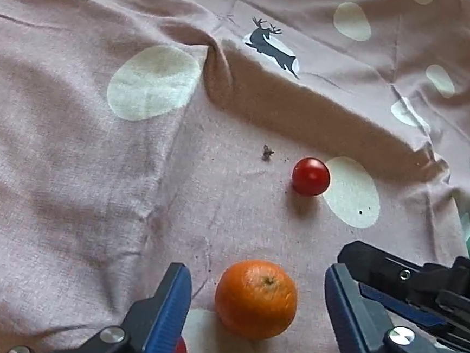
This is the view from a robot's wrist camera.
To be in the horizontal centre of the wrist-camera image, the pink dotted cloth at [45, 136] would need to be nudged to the right.
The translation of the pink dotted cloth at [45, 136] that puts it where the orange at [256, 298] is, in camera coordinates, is 5.1 in right, 3.2 in down and 0.9 in back.
